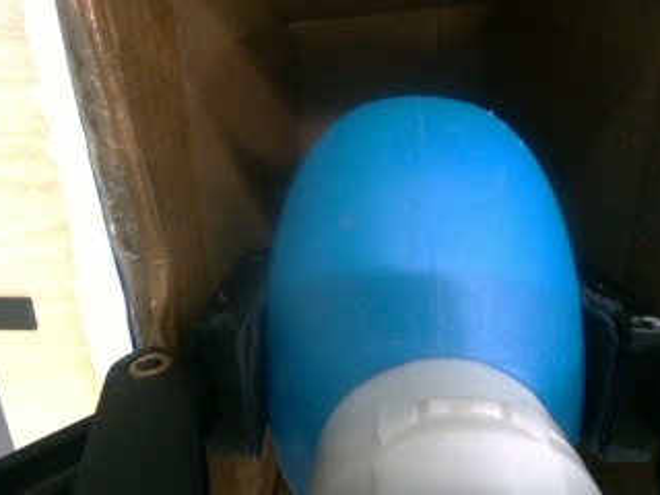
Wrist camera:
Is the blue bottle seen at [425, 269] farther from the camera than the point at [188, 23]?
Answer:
nope
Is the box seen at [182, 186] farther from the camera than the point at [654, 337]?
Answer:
yep
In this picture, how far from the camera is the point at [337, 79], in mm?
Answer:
about 214 mm
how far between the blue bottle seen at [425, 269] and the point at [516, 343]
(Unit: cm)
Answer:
about 1.8 cm
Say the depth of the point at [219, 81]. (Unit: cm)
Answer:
about 10.9 cm
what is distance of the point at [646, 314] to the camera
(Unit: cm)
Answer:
about 6.8 cm
